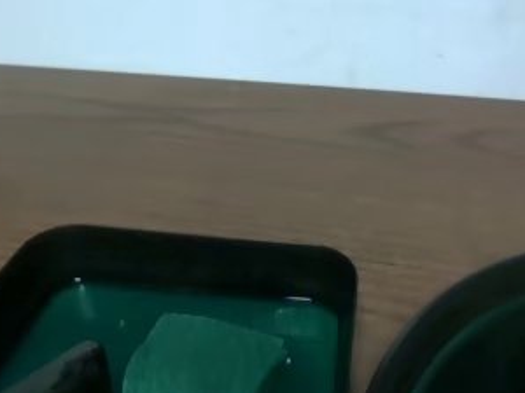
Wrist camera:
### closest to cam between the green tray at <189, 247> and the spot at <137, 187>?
green tray at <189, 247>

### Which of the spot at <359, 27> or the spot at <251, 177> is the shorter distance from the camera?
spot at <251, 177>

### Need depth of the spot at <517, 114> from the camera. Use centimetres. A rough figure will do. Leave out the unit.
54

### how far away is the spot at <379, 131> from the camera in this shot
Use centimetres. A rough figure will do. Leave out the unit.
52

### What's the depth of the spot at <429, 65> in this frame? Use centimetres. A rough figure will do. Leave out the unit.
57

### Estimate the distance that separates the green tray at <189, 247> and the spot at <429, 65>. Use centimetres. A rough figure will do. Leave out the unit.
35

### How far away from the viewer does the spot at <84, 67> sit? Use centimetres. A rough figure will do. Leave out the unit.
67

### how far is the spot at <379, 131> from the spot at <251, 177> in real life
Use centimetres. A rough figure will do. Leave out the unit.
14

